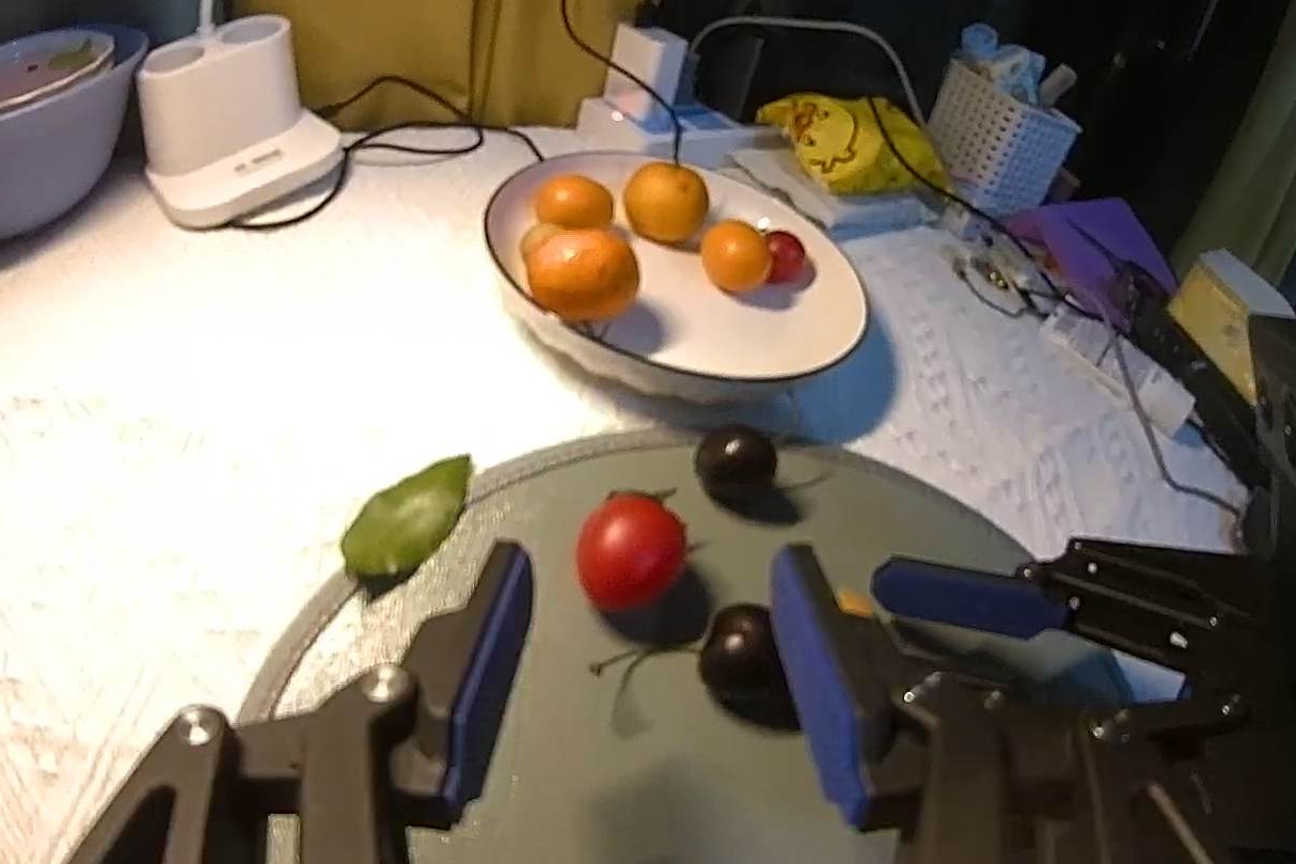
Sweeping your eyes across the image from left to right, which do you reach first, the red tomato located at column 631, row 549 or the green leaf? the green leaf
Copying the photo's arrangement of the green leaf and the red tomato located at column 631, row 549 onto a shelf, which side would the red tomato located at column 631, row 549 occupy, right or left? right
